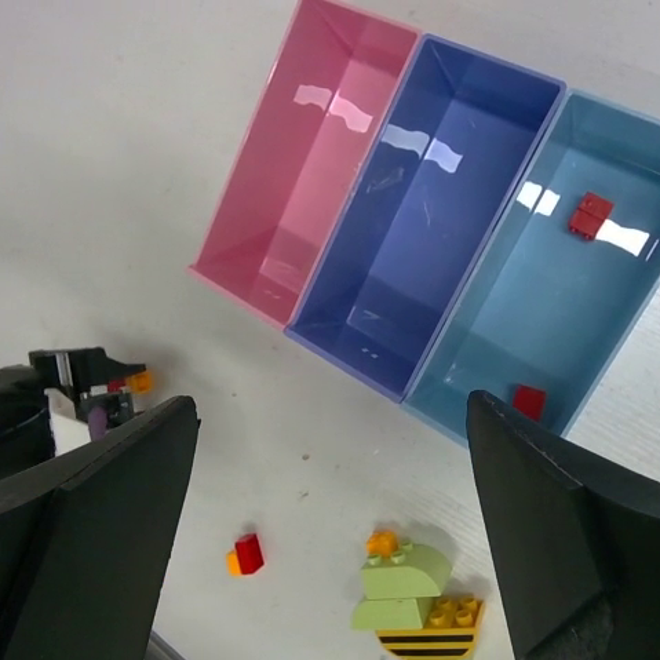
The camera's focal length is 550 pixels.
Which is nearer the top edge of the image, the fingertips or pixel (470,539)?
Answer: the fingertips
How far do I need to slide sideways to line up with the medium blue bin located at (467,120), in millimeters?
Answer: right 76 millimeters
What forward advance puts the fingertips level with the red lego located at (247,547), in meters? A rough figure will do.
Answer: around 0.05 meters
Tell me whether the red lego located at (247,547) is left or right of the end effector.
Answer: left
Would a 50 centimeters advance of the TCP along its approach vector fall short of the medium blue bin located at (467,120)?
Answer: nope
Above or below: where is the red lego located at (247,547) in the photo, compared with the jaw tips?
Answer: below
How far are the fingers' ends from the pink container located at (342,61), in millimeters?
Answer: around 269 millimeters
